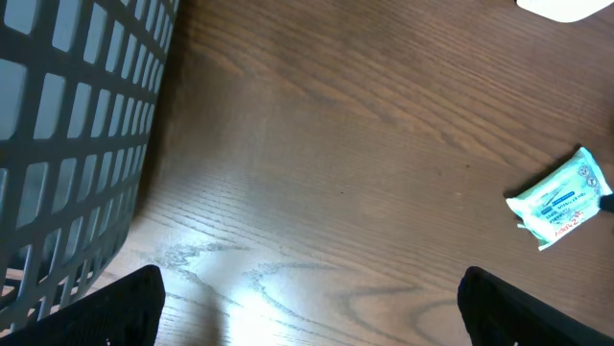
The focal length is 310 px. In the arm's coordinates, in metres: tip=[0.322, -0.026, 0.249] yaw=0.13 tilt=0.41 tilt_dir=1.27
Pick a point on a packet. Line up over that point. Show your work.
Packet: pixel (557, 205)
Spot straight below the gripper: (266, 183)
Offset right in the picture ~ 0.368 m
Offset up in the picture ~ -0.030 m
Picture right, in the arm's axes = (cos(yaw), sin(yaw)) = (cos(0.13), sin(0.13)) = (0.992, 0.130)
Picture up, in the arm's axes = (-sin(yaw), cos(yaw)) = (-0.130, 0.992)
Move = offset right * picture right + offset up * picture up = 0.368 * (0.992, 0.130) + (-0.030) * (-0.130, 0.992) = (0.369, 0.018) m
Target = tip + move = (0.322, -0.026) + (0.369, 0.018) = (0.691, -0.008) m
Length of the move = sqrt(0.369**2 + 0.018**2) = 0.369 m
Lined up before moving (within 0.02 m)? 0.369 >= 0.02, so no
